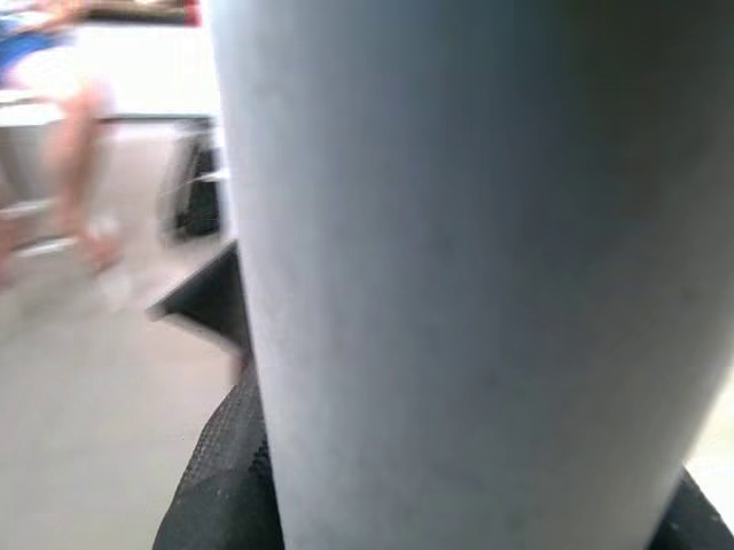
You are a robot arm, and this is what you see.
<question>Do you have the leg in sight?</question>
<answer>yes</answer>
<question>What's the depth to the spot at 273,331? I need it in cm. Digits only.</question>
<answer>5.8</answer>
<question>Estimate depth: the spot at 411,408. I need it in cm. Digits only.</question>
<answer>5.2</answer>
